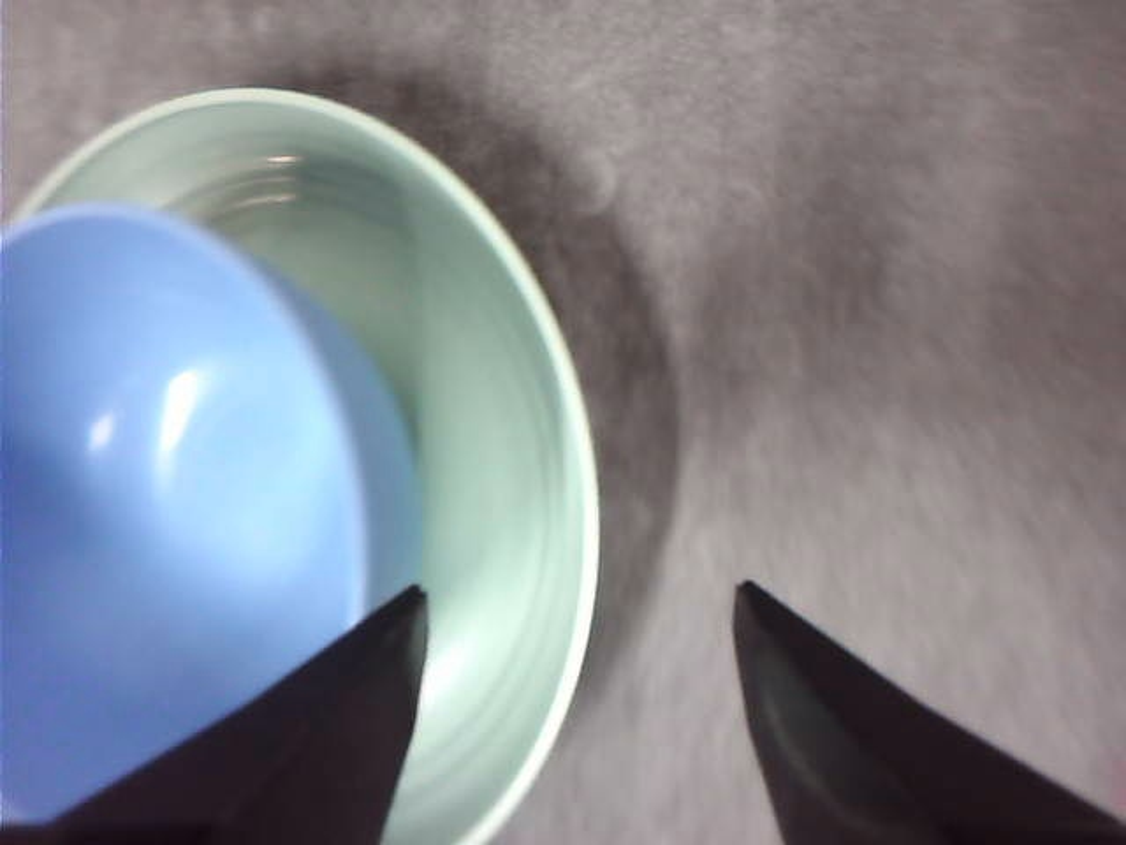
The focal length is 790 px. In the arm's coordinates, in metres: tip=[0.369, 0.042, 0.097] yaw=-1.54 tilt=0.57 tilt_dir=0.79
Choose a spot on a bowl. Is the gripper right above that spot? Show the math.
Bowl: pixel (157, 511)
Going straight down, the gripper lands at: (696, 555)
Gap right in the picture ≈ -0.160 m
Gap up in the picture ≈ 0.004 m
Picture right, in the arm's axes = (cos(yaw), sin(yaw)) = (cos(-1.54), sin(-1.54)) = (0.031, -1.000)
Picture up, in the arm's axes = (-sin(yaw), cos(yaw)) = (1.000, 0.031)
Move = gap right × picture right + gap up × picture up = -0.160 × (0.031, -1.000) + 0.004 × (1.000, 0.031) = (-0.001, 0.160) m
Goal = tip + move = (0.369, 0.042) + (-0.001, 0.160) = (0.368, 0.202) m
Distance to move = √((-0.001)² + 0.160²) = 0.160 m
Lined up (within 0.02 m)? 0.160 ≥ 0.02, so no
